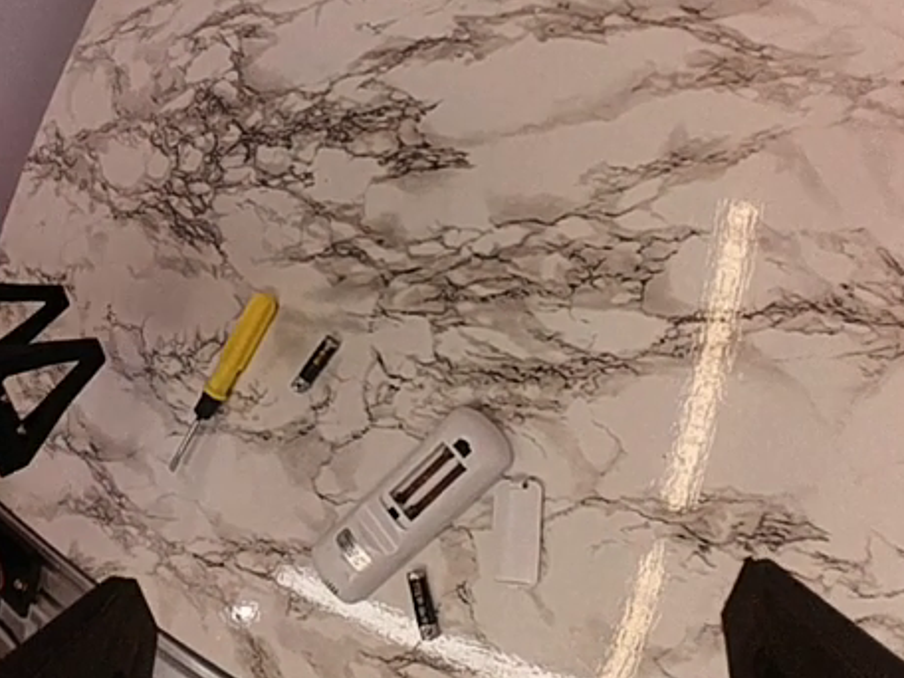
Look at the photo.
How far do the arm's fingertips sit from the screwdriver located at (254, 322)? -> Close to 385 mm.
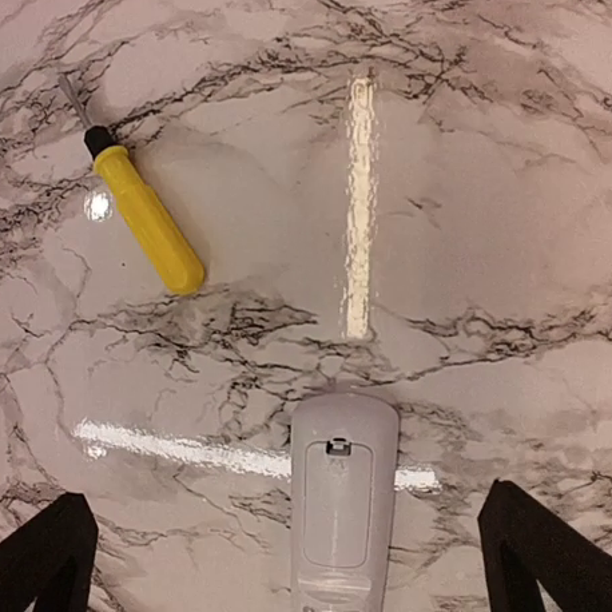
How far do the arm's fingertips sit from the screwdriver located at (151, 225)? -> Close to 146 mm.
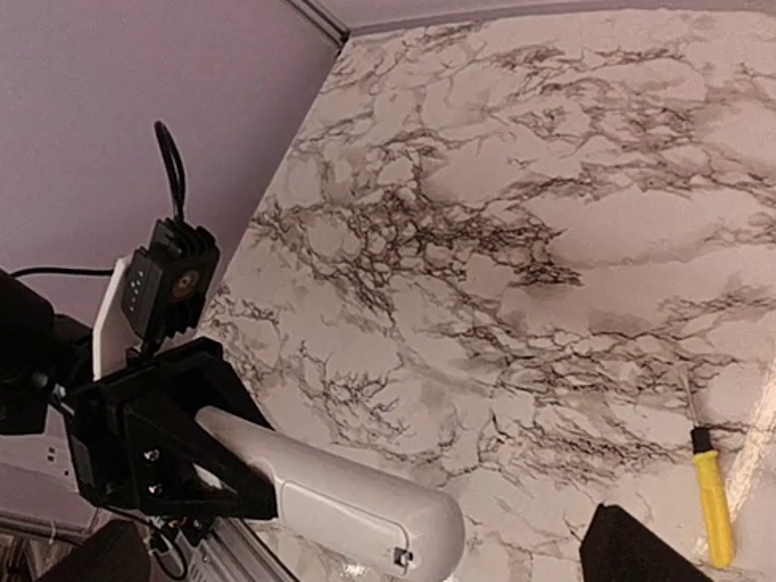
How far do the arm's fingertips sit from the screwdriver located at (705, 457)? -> Close to 324 mm.
